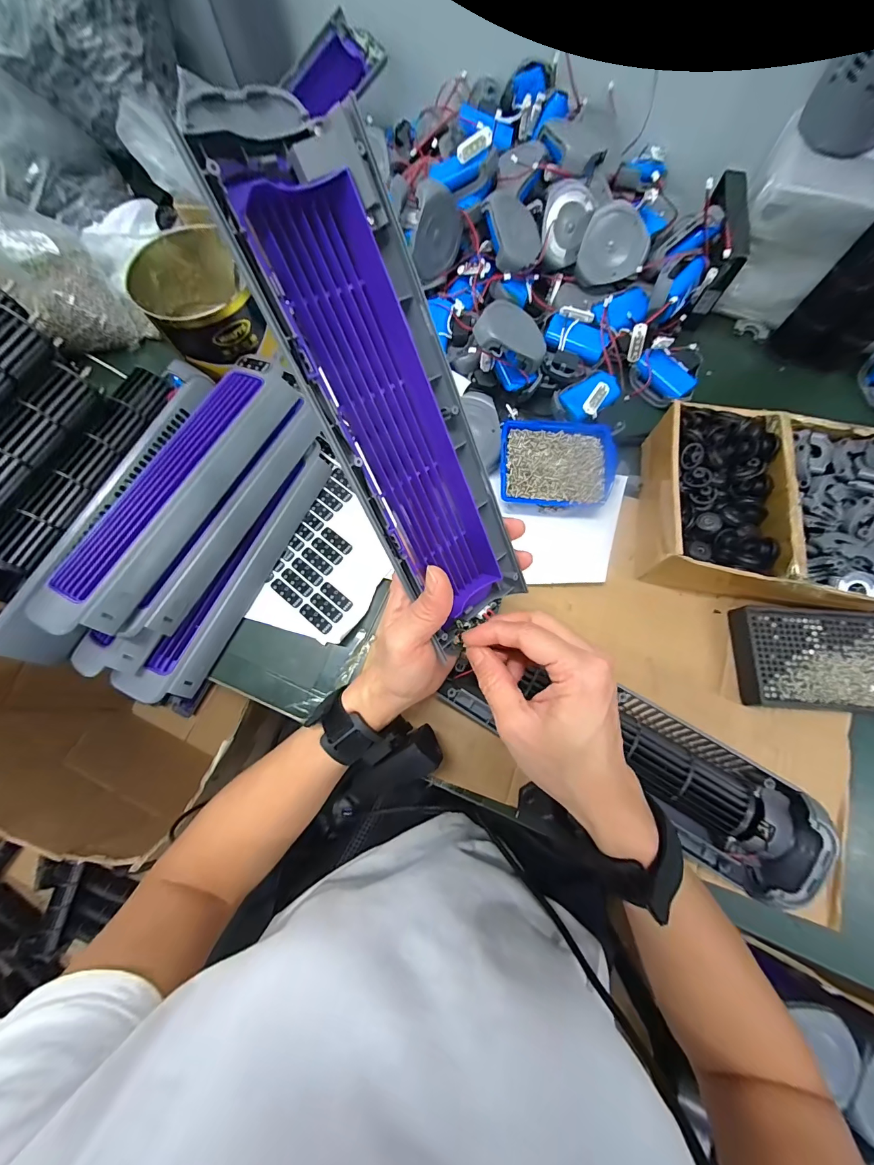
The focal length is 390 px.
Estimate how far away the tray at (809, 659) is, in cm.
35.9
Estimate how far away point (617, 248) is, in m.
0.446
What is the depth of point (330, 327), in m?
0.200
